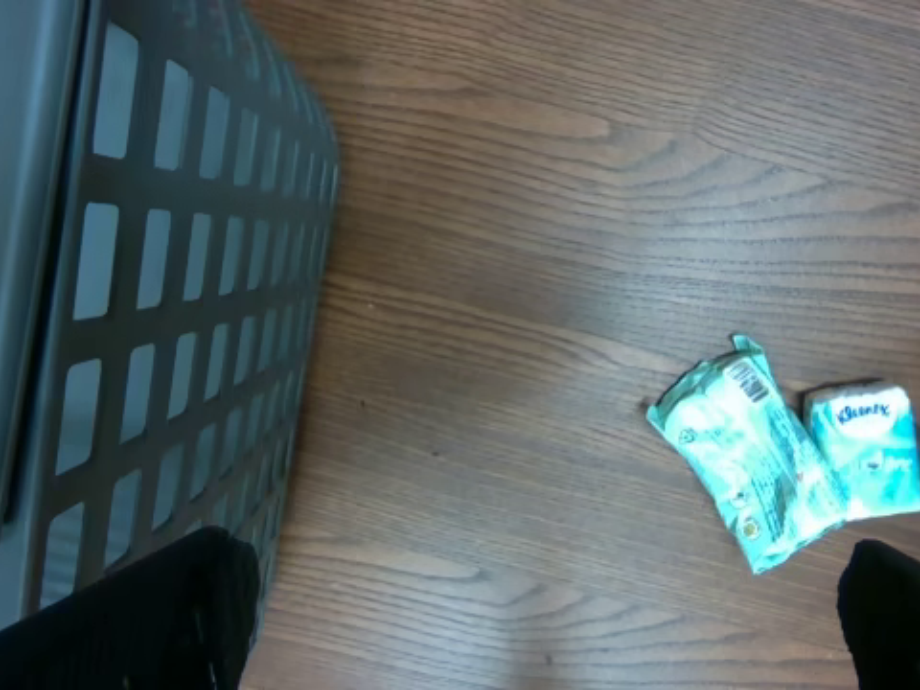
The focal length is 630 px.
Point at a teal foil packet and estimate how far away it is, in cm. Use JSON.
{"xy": [721, 414], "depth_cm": 35.7}
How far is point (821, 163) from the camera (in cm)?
36.0
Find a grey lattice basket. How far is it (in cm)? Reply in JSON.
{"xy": [167, 344], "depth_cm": 17.4}
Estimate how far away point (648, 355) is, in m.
0.376
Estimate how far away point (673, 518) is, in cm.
39.1
